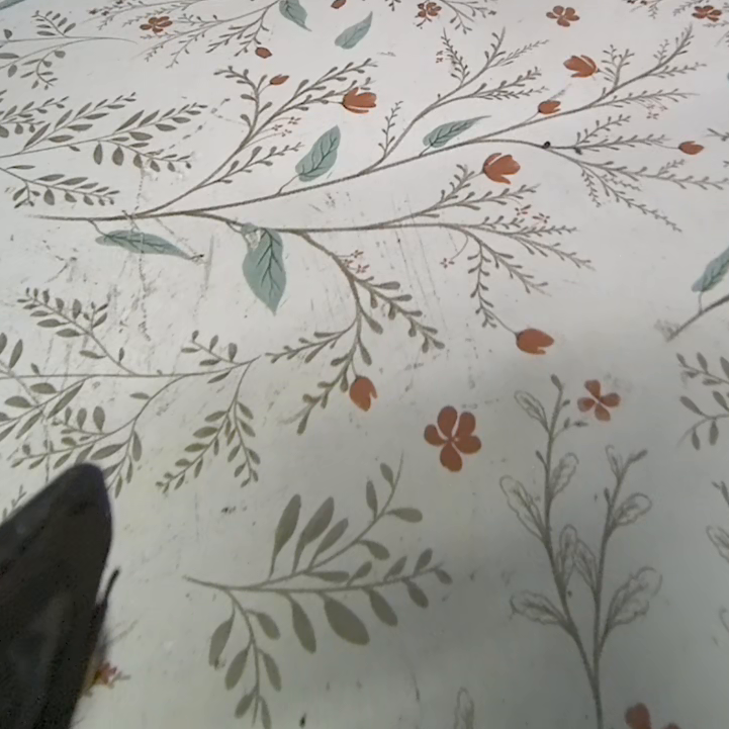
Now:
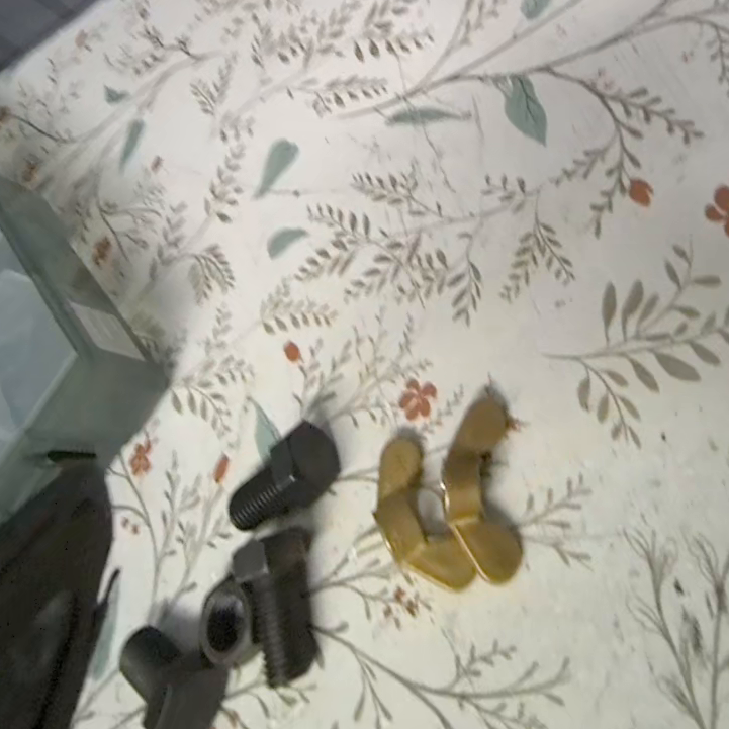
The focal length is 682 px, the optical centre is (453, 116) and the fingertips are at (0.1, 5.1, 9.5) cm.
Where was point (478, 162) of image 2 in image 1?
[191, 312]
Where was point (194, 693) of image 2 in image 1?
out of view
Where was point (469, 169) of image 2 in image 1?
[177, 318]
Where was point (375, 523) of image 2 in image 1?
out of view
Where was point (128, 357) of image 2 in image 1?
out of view
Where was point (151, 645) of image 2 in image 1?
out of view
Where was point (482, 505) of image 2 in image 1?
out of view
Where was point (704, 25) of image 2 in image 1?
[469, 238]
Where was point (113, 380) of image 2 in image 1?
out of view
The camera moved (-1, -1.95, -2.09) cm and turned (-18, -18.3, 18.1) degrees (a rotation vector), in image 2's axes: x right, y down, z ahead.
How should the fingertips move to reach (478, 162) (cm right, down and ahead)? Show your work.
In image 1: (191, 312)
Lens distortion: small, but non-square pixels can throw off triangulation
Depth ≈ 28.3 cm
Right of the camera = (x - centre x) × depth / focal length = (478 - 453) × 28.3 / 682 = 1.0 cm
Down from the camera = (y - centre y) × depth / focal length = (162 - 116) × 28.3 / 682 = 1.9 cm
From the fingertips = (right, down, depth) - fingertips = (1.0, 1.9, 28.3) - (0.1, 5.1, 9.5) = (0.9, -3.2, 18.8) cm
If I closed now, would that point be between the fingertips? no
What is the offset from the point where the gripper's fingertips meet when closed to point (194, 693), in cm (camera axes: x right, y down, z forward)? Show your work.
In image 1: out of view, so can't triangulate
Depth ≈ 23.1 cm
Right of the camera ≈ -8.8 cm
Down from the camera ≈ 18.3 cm
From the fingertips = (right, down, depth) - fingertips = (-8.8, 18.3, 23.1) - (0.1, 5.1, 9.5) = (-8.9, 13.2, 13.6) cm
If I closed now, would that point be between the fingertips? no
